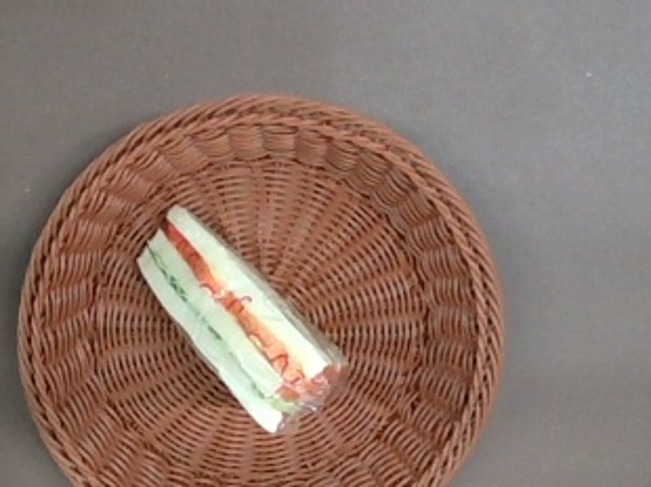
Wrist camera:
What depth does the camera see the basket at x=93, y=452 at? (Unit: inches)
19.5 inches
How far away does the sandwich at x=240, y=320 sit from the point where this was shot? (Unit: inches)
17.3 inches
Say the depth of the spot at x=490, y=267. (Unit: inches)
19.7 inches
Give the depth of the spot at x=206, y=450 relative to the camera. (Unit: inches)
21.1 inches
